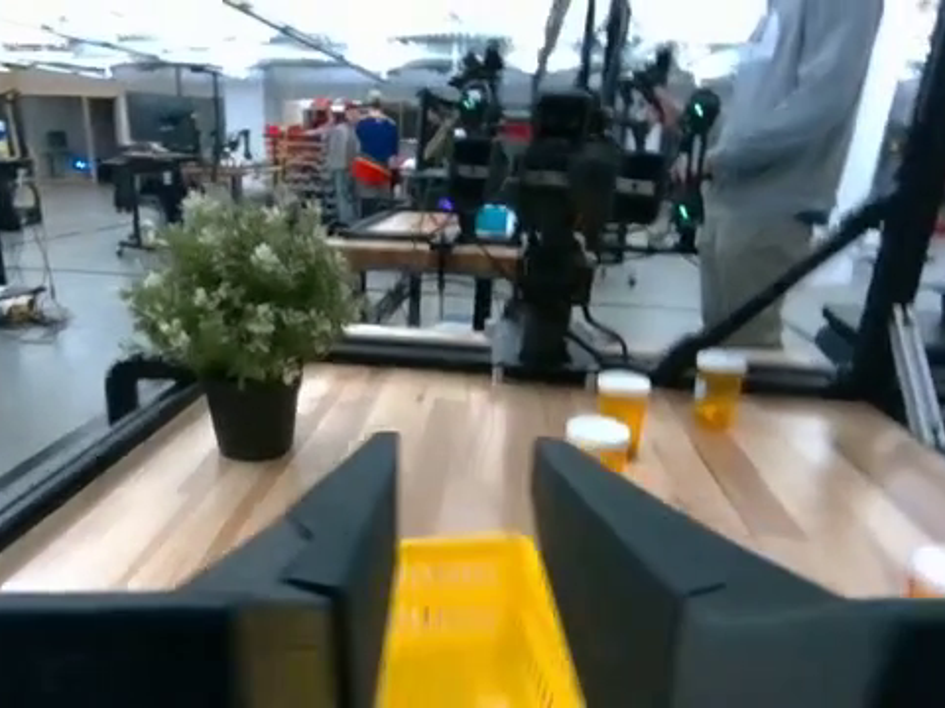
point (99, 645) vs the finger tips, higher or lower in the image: Lower
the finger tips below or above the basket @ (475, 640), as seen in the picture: Above
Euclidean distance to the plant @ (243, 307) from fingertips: 0.40 m
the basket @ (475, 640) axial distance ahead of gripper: 0.18 m
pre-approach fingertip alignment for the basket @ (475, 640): Right: 0.02 m, then down: 0.21 m
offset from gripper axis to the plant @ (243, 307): Left: 0.14 m, then down: 0.07 m
